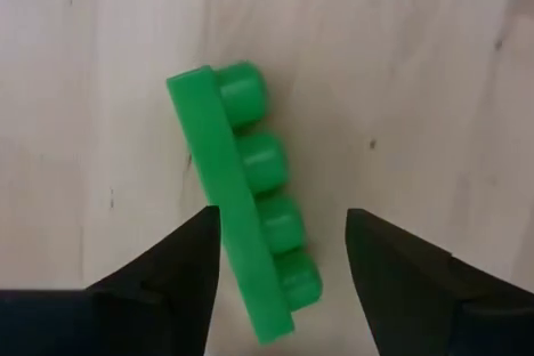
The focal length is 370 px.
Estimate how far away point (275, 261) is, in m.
0.16
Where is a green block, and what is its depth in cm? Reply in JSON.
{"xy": [218, 96], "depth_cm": 14.1}
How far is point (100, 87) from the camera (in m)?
0.17
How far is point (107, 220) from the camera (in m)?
0.19
